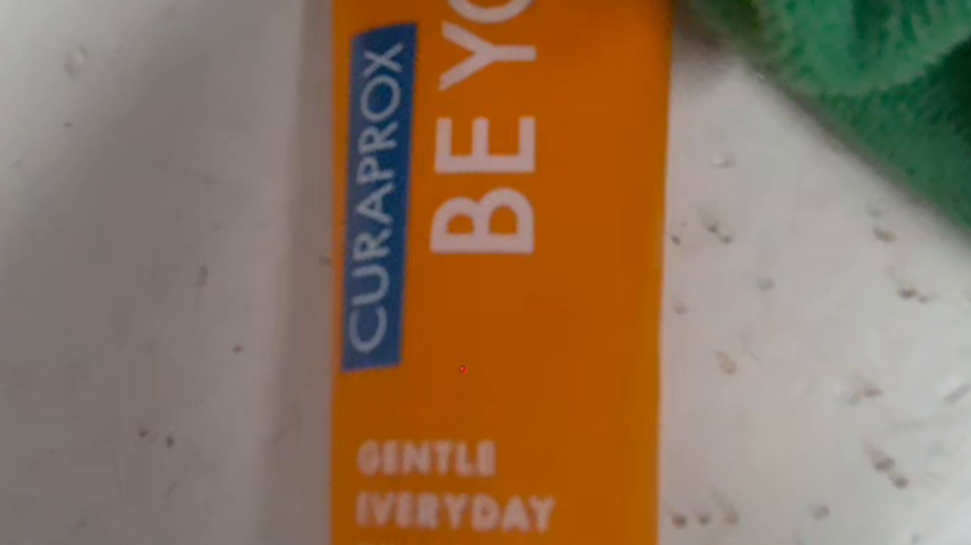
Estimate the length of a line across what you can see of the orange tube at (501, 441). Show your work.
True size ≈ 3.1 cm
Edges: (330, 440), (659, 442)
Size in pixels = √((659 - 330)² + (442 - 440)²) = 329 px
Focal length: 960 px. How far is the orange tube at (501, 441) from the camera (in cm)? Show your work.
Distance from the camera = focal length × true size / size in pixels = 960 × 3.1 / 329 = 9.0 cm
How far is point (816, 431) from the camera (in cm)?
9.9
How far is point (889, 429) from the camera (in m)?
0.098
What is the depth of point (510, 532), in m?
0.084
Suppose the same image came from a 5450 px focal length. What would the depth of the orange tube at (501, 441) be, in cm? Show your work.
Distance from the camera = focal length × true size / size in pixels = 5450 × 3.1 / 329 = 51.4 cm
